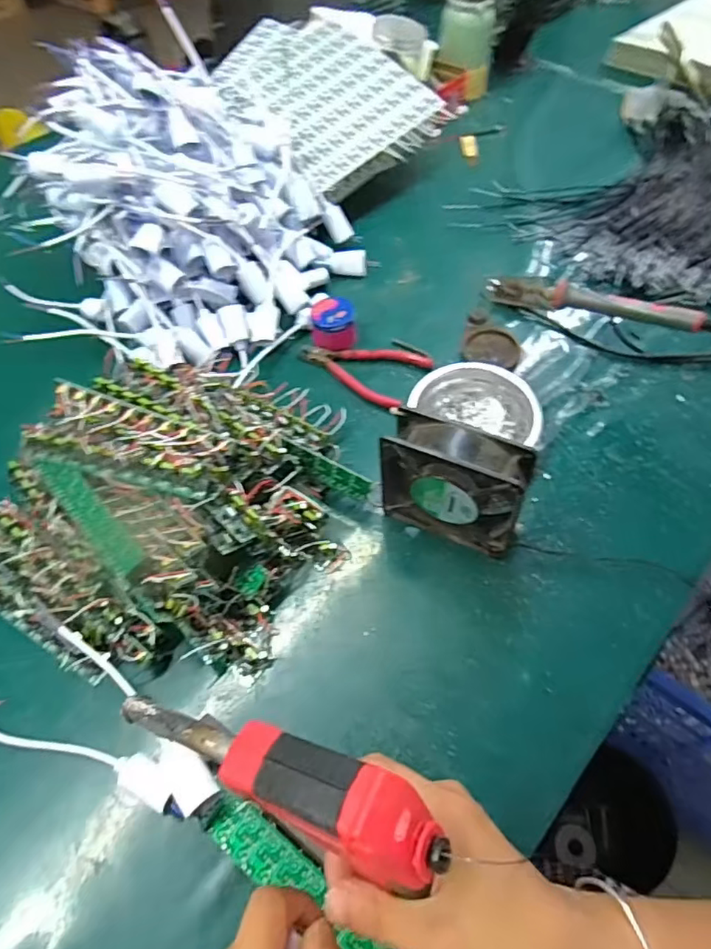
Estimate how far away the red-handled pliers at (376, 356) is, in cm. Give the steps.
Edges: (305, 353), (434, 367)
Physical span across the view ≈ 15.2 cm
Apparent span = √((434 - 305)² + (367 - 353)²) = 130 px
Focal length ≈ 560 px
Distance from the camera = focal length × physical span / apparent span = 560 × 15.2 / 130 = 65.5 cm
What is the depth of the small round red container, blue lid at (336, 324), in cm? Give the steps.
Edges: (333, 297), (333, 352)
Physical span across the view ≈ 6.5 cm
Apparent span = 352 - 297 = 55 px
Distance from the camera = focal length × physical span / apparent span = 560 × 6.5 / 55 = 66.2 cm
